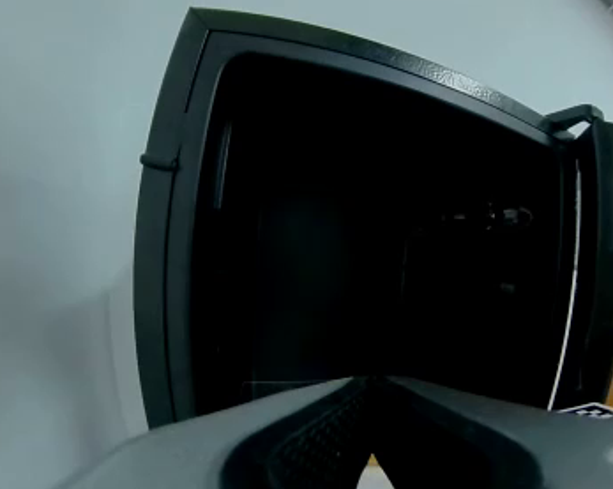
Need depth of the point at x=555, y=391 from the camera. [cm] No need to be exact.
19cm
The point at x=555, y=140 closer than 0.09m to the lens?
no
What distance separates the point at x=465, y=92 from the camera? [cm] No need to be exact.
17cm
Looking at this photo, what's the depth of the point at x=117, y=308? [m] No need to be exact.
0.50m
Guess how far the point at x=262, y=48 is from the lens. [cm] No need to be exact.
15cm
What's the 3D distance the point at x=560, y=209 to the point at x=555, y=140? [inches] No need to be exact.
3in
